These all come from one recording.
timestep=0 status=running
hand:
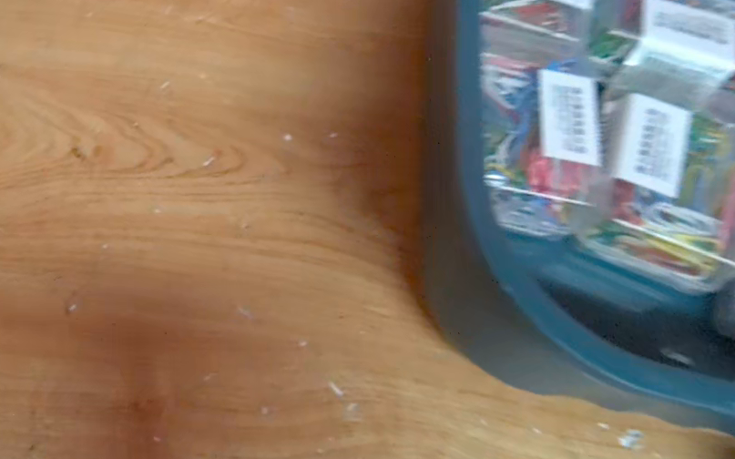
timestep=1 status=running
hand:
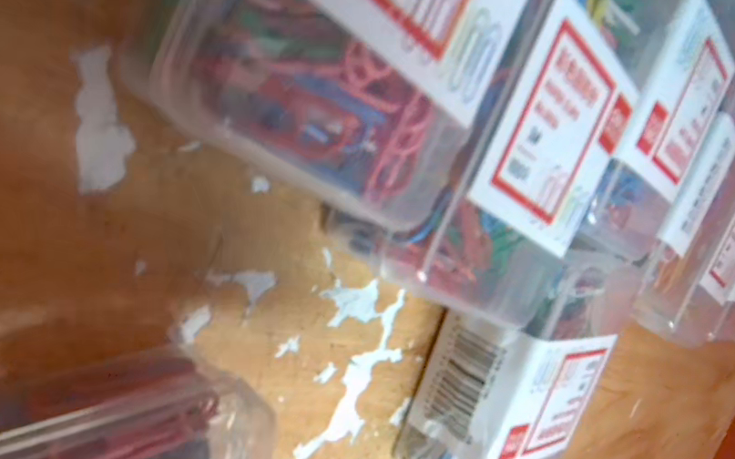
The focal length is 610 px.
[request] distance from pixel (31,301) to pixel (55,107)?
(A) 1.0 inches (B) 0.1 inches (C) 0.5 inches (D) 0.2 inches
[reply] (A)
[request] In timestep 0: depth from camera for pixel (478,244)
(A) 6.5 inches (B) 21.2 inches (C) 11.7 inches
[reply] (A)
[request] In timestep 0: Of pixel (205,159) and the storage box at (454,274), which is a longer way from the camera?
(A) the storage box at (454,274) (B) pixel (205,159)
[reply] (B)
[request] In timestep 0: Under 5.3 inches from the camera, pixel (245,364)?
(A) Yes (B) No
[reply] (B)
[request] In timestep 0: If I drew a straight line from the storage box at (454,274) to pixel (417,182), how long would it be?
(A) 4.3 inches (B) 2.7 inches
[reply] (B)
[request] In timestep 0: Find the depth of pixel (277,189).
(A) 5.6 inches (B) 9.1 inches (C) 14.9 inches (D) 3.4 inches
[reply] (B)
